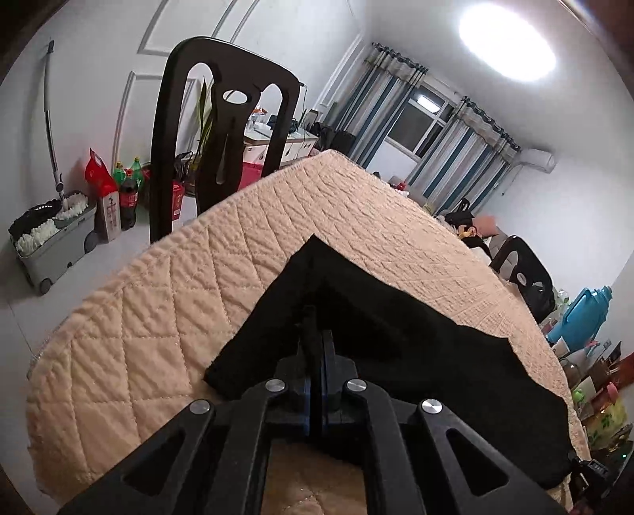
> Depth-wise, the pants at pixel (396, 336) or the quilt at pixel (158, 336): which comes first?
Options: the quilt | the pants
the quilt
> What depth does the camera see the surface at (309, 92) at?
Options: 8 ft | 14 ft | 3 ft | 5 ft
8 ft
> Range to the surface at (179, 178)?
Options: 4 ft | 7 ft
4 ft
> How far does the camera sit from the surface at (381, 157)?
Options: 20 ft | 8 ft | 13 ft
13 ft
> Estimate how far from the lens the surface at (111, 261) is.
Options: 3 ft | 1 ft
3 ft
> Given the surface at (190, 88) and the surface at (264, 140), return the one closer to the camera.
Options: the surface at (190, 88) | the surface at (264, 140)
the surface at (190, 88)
